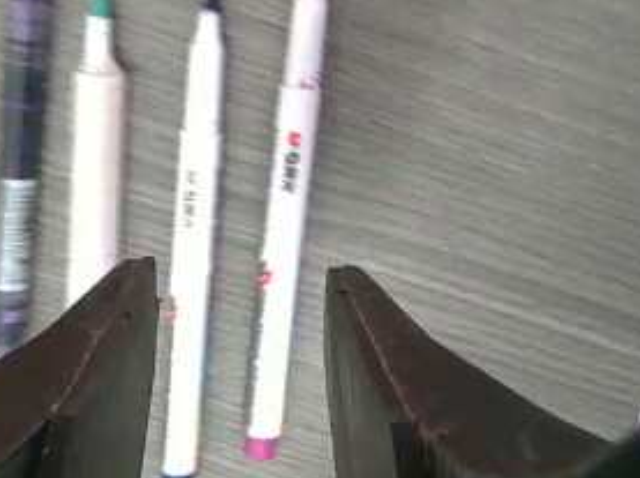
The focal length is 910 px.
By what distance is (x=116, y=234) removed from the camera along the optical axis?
22.8cm

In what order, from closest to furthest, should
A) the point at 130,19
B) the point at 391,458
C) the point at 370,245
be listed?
the point at 391,458 < the point at 130,19 < the point at 370,245

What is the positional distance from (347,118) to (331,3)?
0.095 ft

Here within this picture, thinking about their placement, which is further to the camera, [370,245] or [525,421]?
[370,245]

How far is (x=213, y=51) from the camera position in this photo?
0.215 metres

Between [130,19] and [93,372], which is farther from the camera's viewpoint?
[130,19]

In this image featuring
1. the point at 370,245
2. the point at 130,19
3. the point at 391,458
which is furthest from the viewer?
the point at 370,245

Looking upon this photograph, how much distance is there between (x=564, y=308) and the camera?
24.5 cm

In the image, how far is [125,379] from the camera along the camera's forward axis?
0.112 meters

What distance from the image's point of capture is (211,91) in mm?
217

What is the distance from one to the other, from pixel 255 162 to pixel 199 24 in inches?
1.49

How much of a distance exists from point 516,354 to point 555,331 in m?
0.012

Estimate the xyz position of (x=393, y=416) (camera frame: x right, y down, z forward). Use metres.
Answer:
(0.007, 0.016, 0.085)

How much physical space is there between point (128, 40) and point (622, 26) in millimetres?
121

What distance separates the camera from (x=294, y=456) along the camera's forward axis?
0.837 feet

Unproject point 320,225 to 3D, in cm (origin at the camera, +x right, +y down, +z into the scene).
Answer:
(0.0, -0.4, 23.5)

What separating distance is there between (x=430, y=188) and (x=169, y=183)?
0.218 feet

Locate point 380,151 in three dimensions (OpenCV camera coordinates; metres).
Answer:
(0.015, -0.022, 0.230)

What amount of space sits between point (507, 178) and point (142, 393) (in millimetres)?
133

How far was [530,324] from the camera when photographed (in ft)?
0.807

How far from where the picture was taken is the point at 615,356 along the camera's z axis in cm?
25.0

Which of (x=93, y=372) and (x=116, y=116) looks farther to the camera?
(x=116, y=116)

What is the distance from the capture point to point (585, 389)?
9.94 inches
